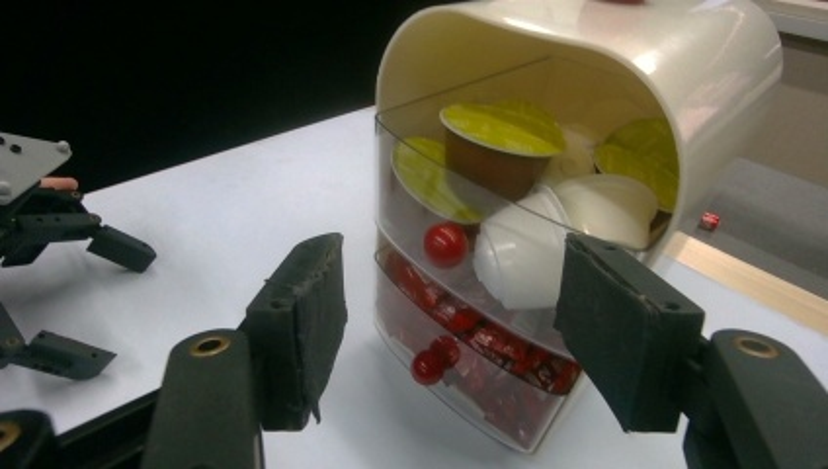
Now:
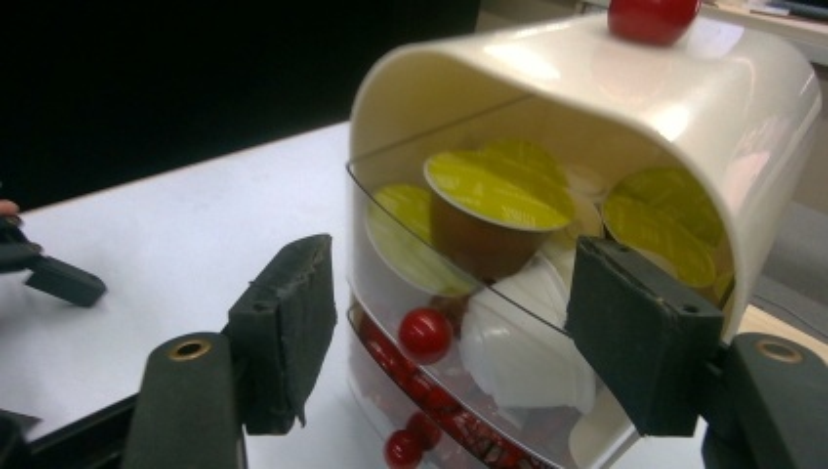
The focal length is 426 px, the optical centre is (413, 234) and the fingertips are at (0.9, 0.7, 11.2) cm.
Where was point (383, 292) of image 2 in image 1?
[409, 225]
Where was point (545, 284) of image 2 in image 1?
[545, 204]
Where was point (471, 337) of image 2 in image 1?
[484, 250]
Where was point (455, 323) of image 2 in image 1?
[470, 240]
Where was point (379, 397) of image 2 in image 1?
[404, 333]
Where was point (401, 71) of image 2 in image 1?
[421, 28]
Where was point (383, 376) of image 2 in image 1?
[411, 307]
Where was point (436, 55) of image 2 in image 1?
[451, 12]
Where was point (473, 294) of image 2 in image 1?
[485, 218]
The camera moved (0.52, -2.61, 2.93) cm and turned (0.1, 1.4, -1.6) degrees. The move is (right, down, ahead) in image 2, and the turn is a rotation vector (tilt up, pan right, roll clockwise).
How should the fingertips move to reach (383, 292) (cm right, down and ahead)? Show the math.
Match in image 1: (409, 225)
Lens distortion: small
With the camera's turn undone = (409, 225) rotated by (-0.1, -1.4, 1.6) degrees = (399, 225)
Disparity in y = 225 - 292 = -67 px
Pixels from centre = 225 - 234 = -9 px
Depth = (focal length * move down - pixels from centre * move ahead) / disparity = (426 * (-2.61) - (-9) * 2.93) / (-67) = (-1111.86 - (-26.37)) / (-67) = -1085.49 / (-67) = 16.2 cm
Right of the camera = (x - centre x) * depth / focal length = (383 - 413) * 16.2 / 426 = -1.1 cm
Down from the camera = (y - centre y) * depth / focal length = (292 - 234) * 16.2 / 426 = 2.2 cm
From the fingertips = (right, down, depth) - fingertips = (-1.1, 2.2, 16.2) - (0.9, 0.7, 11.2) = (-2.0, 1.5, 5.0) cm
Between the fingers? no
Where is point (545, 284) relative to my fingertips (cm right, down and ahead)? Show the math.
Match in image 1: (545, 204)
Lens distortion: small
With the camera's turn undone = (545, 204) rotated by (-0.1, -1.4, 1.6) degrees = (534, 208)
Disparity in y = 208 - 284 = -76 px
Pixels from centre = 208 - 234 = -26 px
Depth = (focal length * move down - pixels from centre * move ahead) / disparity = (426 * (-2.61) - (-26) * 2.93) / (-76) = (-1111.86 - (-76.18)) / (-76) = -1035.68 / (-76) = 13.6 cm
Right of the camera = (x - centre x) * depth / focal length = (545 - 413) * 13.6 / 426 = 4.2 cm
Down from the camera = (y - centre y) * depth / focal length = (284 - 234) * 13.6 / 426 = 1.6 cm
From the fingertips = (right, down, depth) - fingertips = (4.2, 1.6, 13.6) - (0.9, 0.7, 11.2) = (3.3, 0.9, 2.4) cm
Between the fingers? no
